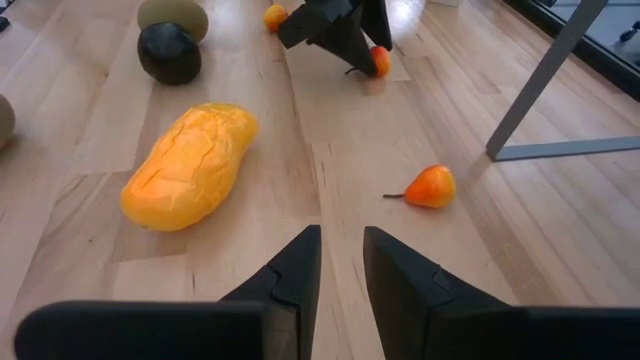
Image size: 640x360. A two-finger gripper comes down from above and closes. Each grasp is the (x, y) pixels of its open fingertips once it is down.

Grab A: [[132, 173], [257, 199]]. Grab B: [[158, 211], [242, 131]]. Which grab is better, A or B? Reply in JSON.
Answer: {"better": "A", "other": "too_narrow"}

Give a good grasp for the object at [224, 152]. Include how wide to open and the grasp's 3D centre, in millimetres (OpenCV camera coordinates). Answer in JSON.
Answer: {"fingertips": [[146, 155], [266, 177]], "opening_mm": 88, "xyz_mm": [-79, -11, 228]}

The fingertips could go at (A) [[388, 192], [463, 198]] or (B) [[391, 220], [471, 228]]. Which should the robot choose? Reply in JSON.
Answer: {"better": "A", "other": "misses"}

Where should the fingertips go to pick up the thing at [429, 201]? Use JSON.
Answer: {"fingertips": [[417, 170], [442, 226]]}

